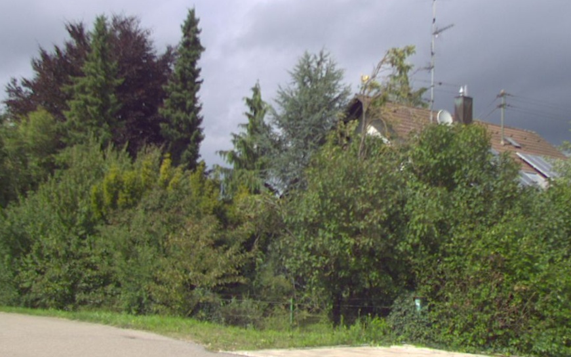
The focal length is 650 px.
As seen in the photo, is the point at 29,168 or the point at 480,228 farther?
the point at 29,168

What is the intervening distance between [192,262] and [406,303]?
230 inches

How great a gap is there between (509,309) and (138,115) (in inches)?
1007

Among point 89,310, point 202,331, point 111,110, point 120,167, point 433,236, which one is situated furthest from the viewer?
point 111,110

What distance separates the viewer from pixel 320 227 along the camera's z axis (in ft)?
41.6

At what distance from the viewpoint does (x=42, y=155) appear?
30.8m

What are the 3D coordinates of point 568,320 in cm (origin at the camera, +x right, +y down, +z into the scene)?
(506, 248, 1178)

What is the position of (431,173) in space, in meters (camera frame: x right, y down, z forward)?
(3.05, -0.09, 13.96)

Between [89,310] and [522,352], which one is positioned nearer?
[522,352]

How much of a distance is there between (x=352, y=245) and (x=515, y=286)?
2.93 meters

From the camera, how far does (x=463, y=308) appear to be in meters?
11.5

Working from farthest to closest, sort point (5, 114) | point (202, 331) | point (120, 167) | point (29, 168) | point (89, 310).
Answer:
point (5, 114) > point (29, 168) > point (120, 167) > point (89, 310) > point (202, 331)

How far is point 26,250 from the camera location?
20833mm

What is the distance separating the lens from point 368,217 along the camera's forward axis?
1123 cm

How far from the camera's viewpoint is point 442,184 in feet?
42.7

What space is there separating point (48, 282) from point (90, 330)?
737 cm

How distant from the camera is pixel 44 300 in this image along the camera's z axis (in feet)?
58.9

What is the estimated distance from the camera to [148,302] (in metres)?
16.6

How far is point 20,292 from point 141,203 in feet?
17.3

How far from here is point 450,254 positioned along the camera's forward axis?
11784mm

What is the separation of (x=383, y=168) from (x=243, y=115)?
18.7 meters

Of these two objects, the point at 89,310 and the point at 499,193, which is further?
the point at 89,310

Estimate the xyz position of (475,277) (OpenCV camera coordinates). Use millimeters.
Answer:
(3324, 1704, 11521)
